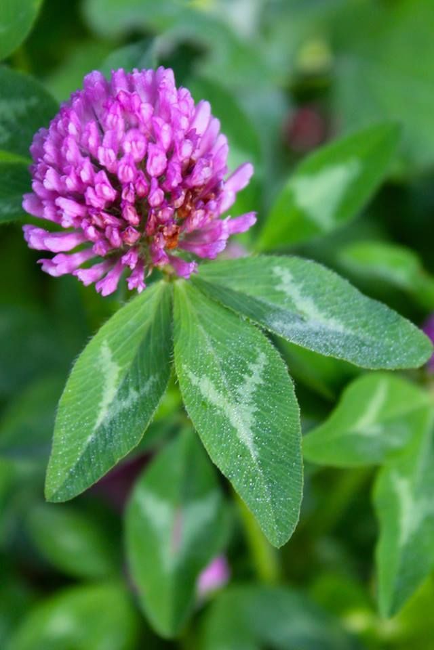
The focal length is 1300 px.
<question>Please, the length of the pointed leaflet at pixel (241, 407)?</question>
<answer>roughly 3.1cm</answer>
<question>How much jaw opening does the purple flower at pixel (132, 181) require?</question>
<answer>roughly 2.6cm</answer>
<question>How far away does the pointed leaflet at pixel (241, 407) sit from the point where this was shot?</question>
<answer>roughly 14.8cm</answer>
<question>Not the pixel distance, the real one: how far is the purple flower at pixel (132, 181) from the pointed leaflet at pixel (241, 407)?</question>
<answer>roughly 2.9cm</answer>
<question>What depth does the camera see the purple flower at pixel (132, 181) at?</question>
<answer>roughly 14.9cm</answer>
